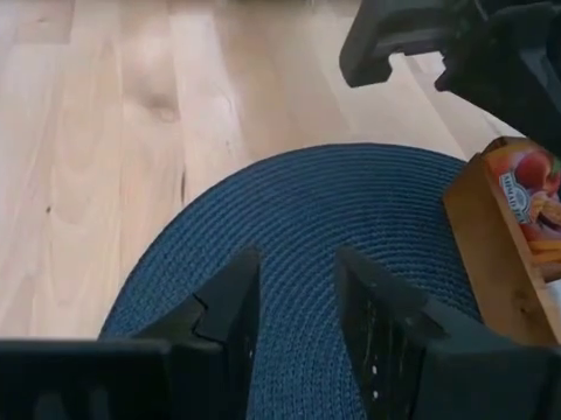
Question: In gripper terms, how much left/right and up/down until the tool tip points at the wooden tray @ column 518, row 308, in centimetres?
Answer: About 12.7 centimeters to the right and 6.7 centimeters down.

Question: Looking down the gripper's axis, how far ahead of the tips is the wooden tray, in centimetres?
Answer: Around 7.8 centimeters to go.

